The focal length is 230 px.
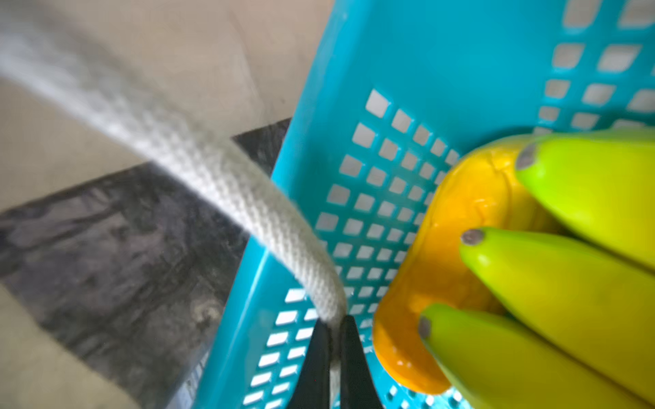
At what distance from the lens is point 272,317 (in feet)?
0.302

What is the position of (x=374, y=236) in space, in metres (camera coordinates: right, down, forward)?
(0.018, 0.016, 0.106)

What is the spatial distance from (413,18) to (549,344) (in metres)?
0.095

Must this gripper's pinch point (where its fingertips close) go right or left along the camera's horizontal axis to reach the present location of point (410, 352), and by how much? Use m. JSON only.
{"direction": "right", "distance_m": 0.033}

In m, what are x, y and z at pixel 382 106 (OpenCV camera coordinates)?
(0.016, -0.030, 0.079)

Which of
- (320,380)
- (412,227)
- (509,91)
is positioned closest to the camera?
(320,380)

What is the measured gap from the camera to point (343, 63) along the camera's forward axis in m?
0.067

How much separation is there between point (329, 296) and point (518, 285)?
5.6cm

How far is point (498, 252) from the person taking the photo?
67 millimetres

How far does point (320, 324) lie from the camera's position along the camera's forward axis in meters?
0.082

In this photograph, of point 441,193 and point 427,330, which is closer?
point 427,330

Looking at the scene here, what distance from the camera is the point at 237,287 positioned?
0.086 meters

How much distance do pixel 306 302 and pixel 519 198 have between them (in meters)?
0.090

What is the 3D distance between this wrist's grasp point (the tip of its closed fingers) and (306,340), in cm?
2.5

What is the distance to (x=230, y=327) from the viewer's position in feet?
0.284

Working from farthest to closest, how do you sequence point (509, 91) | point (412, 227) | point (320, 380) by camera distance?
point (412, 227) > point (509, 91) > point (320, 380)

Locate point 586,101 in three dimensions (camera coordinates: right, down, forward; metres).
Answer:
(0.086, -0.031, 0.079)

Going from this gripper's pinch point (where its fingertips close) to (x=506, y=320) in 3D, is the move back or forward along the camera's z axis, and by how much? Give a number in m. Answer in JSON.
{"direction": "back", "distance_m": 0.024}

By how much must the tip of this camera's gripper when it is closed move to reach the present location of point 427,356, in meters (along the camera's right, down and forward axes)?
(0.040, 0.014, 0.005)

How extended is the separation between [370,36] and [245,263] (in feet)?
0.267

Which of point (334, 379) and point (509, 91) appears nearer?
point (334, 379)

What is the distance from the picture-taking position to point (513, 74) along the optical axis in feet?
0.267

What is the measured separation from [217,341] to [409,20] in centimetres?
12.5

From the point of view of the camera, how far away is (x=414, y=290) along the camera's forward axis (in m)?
0.100

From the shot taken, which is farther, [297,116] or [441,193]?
[441,193]

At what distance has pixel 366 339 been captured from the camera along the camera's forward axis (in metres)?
0.135

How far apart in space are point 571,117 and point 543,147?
37 millimetres
